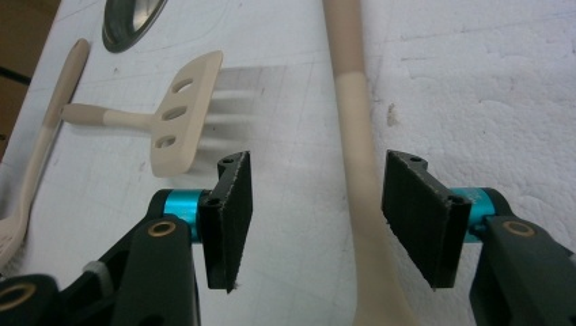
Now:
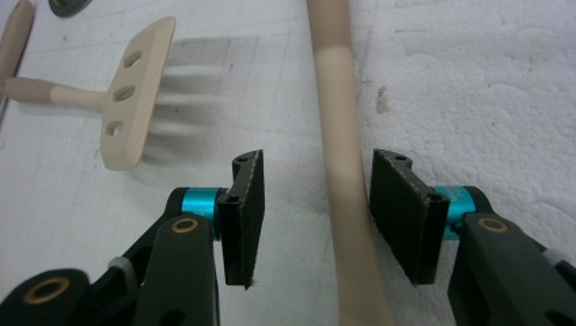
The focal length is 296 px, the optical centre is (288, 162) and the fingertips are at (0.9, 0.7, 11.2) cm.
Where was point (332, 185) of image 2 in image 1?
[350, 187]
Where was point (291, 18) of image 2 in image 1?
[314, 50]
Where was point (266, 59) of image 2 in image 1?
[293, 83]
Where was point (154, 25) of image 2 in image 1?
[202, 57]
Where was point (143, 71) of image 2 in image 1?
[195, 94]
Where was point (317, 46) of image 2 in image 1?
[336, 72]
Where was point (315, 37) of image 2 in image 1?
[335, 65]
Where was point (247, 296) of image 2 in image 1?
[276, 285]
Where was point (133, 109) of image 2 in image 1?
[186, 124]
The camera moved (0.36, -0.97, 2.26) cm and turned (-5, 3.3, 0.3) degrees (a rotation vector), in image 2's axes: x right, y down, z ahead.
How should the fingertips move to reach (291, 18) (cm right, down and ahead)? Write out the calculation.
Match in image 1: (314, 50)
Lens distortion: small
With the camera's turn undone = (314, 50) rotated by (5, -3.3, -0.3) degrees = (297, 20)
Disparity in x = 297 - 291 = 6 px, too small to triangulate
Depth by eye ≈ 14.1 cm
Right of the camera = (x - centre x) · depth / focal length = (291 - 288) · 14.1 / 296 = 0.1 cm
Down from the camera = (y - centre y) · depth / focal length = (18 - 162) · 14.1 / 296 = -6.9 cm
From the fingertips = (right, down, depth) - fingertips = (0.1, -6.9, 14.1) - (0.9, 0.7, 11.2) = (-0.8, -7.6, 2.9) cm
Is that point where the fingertips would close? no
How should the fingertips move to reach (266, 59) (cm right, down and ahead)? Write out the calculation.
Match in image 1: (293, 83)
Lens distortion: small
With the camera's turn undone = (293, 83) rotated by (5, -3.3, -0.3) degrees = (275, 55)
Disparity in x = 275 - 266 = 9 px, too small to triangulate
Depth by eye ≈ 14.5 cm
Right of the camera = (x - centre x) · depth / focal length = (266 - 288) · 14.5 / 296 = -1.1 cm
Down from the camera = (y - centre y) · depth / focal length = (59 - 162) · 14.5 / 296 = -5.0 cm
From the fingertips = (right, down, depth) - fingertips = (-1.1, -5.0, 14.5) - (0.9, 0.7, 11.2) = (-2.0, -5.7, 3.3) cm
Is that point where the fingertips would close? no
